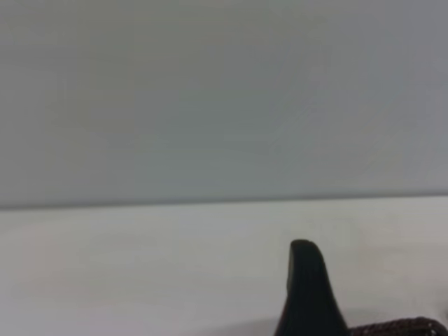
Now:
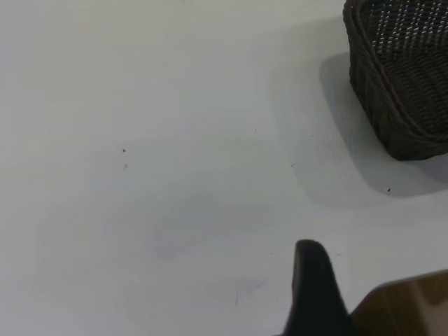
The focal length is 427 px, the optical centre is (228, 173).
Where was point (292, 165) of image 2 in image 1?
out of view
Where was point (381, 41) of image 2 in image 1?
out of view
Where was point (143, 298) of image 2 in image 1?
out of view
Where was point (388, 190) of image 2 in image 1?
out of view
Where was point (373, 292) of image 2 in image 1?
out of view
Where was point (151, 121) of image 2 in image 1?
out of view
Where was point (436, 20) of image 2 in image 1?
out of view
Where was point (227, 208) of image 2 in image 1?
out of view
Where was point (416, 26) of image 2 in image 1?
out of view
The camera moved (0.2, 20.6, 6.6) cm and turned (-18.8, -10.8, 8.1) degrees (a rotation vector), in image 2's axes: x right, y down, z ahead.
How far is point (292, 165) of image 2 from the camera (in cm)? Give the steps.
Match in image 1: out of view, so can't triangulate
Depth by eye ≈ 47.8 cm
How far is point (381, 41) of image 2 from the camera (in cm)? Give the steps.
Match in image 1: out of view, so can't triangulate
Depth by eye ≈ 52.2 cm
